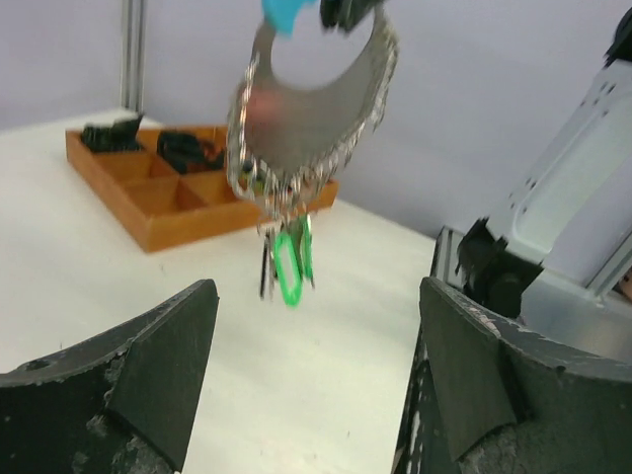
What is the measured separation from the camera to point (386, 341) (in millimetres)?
468

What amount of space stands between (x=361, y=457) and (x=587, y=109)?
37.9 centimetres

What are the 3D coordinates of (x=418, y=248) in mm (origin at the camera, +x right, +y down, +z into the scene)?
(178, 20, 683)

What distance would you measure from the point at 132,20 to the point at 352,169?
20.97 inches

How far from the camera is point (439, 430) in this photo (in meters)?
0.381

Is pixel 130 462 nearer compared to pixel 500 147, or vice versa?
pixel 130 462

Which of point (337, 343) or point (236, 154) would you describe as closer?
point (236, 154)

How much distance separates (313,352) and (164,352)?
0.343 m

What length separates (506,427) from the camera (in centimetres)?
7.6

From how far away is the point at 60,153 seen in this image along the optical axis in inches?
24.32

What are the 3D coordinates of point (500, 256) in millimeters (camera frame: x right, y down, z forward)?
(194, 21, 410)

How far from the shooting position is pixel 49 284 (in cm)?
40.3

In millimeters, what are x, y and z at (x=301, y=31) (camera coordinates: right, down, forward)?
(-27, -372, 712)

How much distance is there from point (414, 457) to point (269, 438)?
133 millimetres

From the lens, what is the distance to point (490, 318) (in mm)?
100

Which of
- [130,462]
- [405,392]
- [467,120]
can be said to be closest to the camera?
[130,462]

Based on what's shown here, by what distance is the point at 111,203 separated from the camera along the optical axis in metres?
0.518

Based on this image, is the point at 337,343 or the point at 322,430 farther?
the point at 337,343

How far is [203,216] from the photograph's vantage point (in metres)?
0.508

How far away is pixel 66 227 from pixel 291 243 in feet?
1.218

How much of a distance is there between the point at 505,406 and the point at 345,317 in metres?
0.413

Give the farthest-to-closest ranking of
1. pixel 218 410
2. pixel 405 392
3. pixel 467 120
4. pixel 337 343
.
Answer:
pixel 467 120 → pixel 337 343 → pixel 405 392 → pixel 218 410

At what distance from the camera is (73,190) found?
21.46 inches
